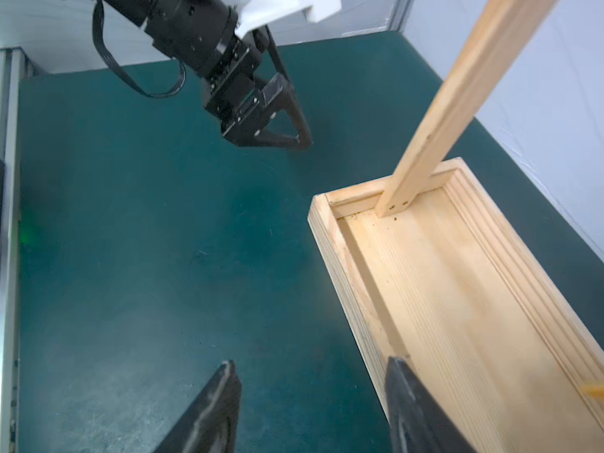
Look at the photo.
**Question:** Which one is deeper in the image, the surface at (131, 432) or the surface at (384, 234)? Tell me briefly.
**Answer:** The surface at (384, 234) is further.

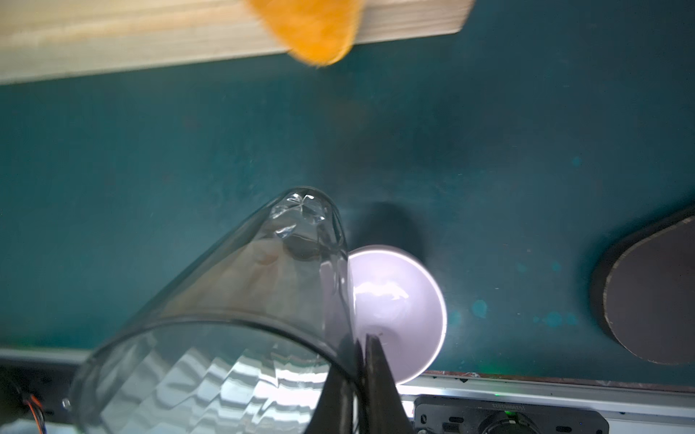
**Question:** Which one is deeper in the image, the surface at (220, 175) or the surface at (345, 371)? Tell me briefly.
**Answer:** The surface at (220, 175) is further.

